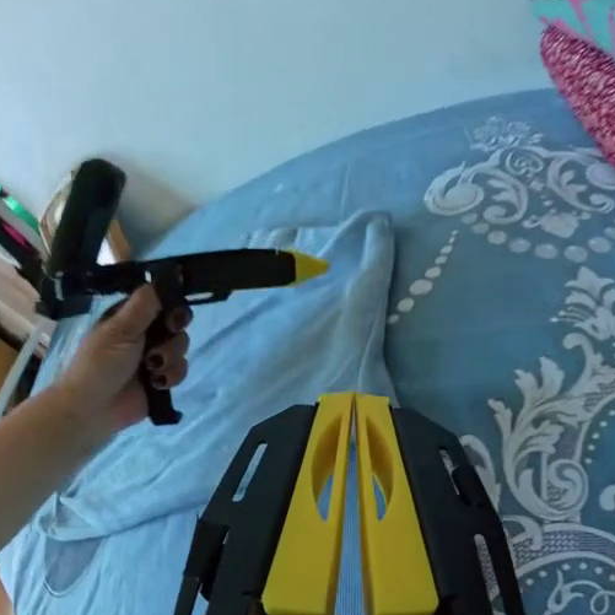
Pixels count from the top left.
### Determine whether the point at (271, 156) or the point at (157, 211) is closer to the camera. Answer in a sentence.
It's the point at (271, 156).

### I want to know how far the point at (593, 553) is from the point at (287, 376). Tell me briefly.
Best guess: 30.8 centimeters.

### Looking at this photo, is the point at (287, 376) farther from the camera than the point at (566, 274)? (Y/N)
Y

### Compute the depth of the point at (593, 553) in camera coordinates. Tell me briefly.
11.6 centimeters.

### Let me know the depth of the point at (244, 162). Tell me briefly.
Roughly 93.8 centimeters.

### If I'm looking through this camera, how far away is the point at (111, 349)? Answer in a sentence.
Its depth is about 20.6 centimeters.

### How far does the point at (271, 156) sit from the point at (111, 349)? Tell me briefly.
About 81.9 centimeters.

